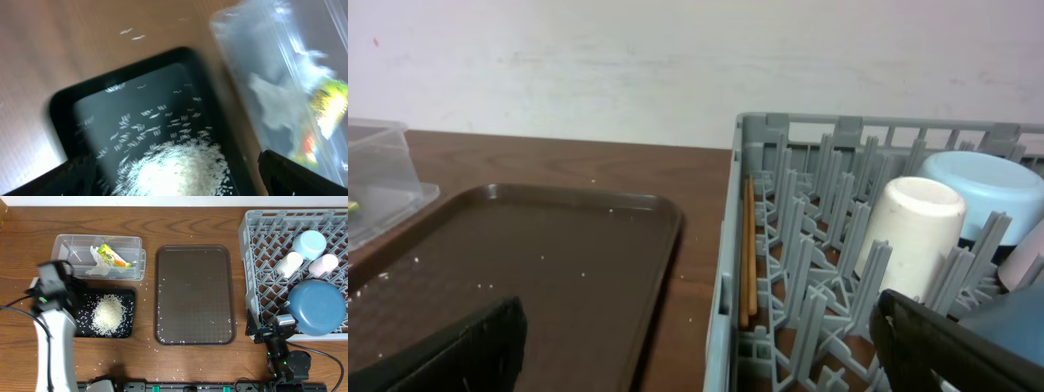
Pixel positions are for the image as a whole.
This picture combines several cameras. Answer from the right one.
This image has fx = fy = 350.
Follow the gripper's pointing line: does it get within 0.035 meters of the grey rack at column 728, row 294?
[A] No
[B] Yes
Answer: [A] No
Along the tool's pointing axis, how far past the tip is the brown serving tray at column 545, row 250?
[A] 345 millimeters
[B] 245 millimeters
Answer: [B] 245 millimeters
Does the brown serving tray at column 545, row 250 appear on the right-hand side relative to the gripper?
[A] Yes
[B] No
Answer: [B] No
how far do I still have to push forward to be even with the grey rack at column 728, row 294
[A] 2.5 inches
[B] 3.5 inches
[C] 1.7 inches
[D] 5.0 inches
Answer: [B] 3.5 inches
